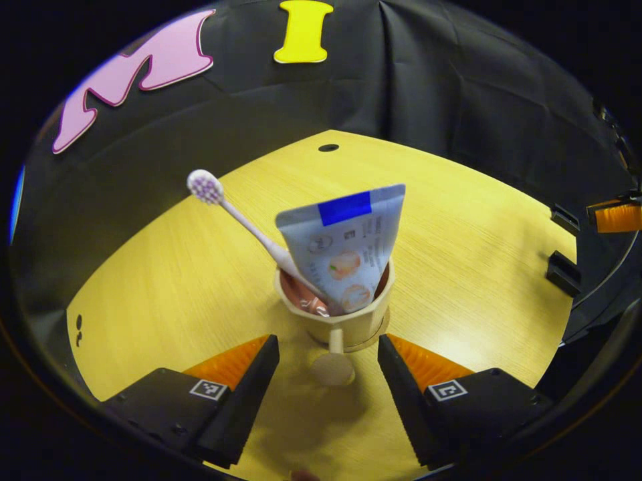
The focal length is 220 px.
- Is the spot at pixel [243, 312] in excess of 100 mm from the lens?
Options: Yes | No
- Yes
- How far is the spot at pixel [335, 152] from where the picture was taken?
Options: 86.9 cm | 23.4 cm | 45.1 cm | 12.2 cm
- 45.1 cm
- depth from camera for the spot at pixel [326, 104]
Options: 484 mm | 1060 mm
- 484 mm
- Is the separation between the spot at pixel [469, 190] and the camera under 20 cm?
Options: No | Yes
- No
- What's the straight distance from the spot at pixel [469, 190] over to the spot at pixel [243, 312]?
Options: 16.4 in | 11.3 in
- 16.4 in
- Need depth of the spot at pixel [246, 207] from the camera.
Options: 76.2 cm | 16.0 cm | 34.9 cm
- 34.9 cm
